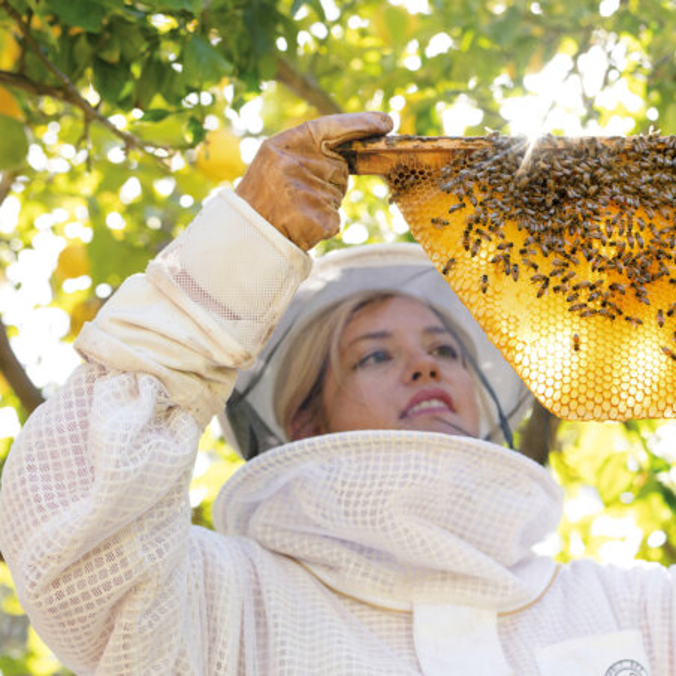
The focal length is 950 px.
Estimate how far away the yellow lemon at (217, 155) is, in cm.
322.7
